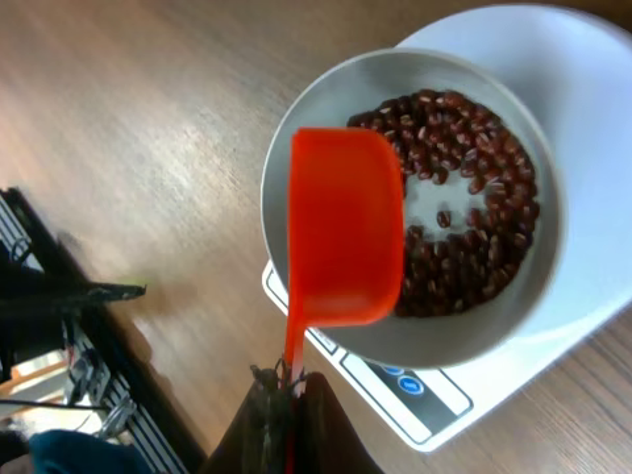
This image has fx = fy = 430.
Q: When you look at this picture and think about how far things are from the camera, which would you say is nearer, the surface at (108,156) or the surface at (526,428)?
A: surface at (526,428)
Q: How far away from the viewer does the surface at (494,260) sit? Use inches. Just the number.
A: 6.9
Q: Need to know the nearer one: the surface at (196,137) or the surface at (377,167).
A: surface at (377,167)
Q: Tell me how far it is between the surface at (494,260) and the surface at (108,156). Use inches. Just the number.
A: 14.7
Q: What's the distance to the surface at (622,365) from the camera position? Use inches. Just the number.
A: 8.0
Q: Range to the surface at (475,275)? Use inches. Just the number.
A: 7.2
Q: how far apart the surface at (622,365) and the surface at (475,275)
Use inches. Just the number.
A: 3.5
